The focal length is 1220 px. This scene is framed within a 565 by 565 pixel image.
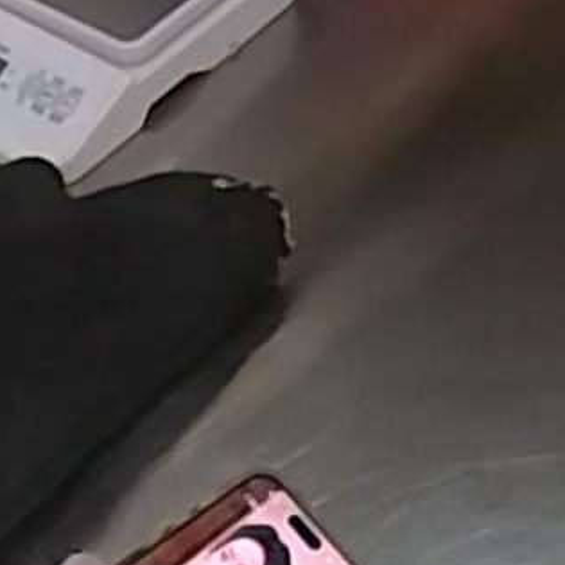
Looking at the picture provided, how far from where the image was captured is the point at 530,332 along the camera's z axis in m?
1.148

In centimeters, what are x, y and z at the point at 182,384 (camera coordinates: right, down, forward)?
(-4.6, 4.7, 57.5)

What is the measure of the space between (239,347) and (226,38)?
0.721 feet

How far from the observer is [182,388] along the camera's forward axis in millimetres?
575

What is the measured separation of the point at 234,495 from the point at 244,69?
320 millimetres

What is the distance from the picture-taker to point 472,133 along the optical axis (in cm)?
107.6

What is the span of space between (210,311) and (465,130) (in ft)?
1.782

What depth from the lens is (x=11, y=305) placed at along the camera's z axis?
571 millimetres

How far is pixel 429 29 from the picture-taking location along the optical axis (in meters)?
1.020

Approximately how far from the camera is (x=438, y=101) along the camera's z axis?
42.05 inches

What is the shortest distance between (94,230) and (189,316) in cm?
6.5

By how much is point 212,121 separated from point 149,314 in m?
0.216

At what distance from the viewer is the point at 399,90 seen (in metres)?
1.072

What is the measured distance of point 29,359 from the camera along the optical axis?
0.556m

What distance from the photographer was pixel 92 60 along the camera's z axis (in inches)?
27.53

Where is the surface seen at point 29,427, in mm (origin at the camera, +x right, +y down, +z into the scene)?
(-107, 62, 535)

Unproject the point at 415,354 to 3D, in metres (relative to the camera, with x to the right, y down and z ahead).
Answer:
(0.129, 0.069, 1.180)

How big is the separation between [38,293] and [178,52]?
190mm
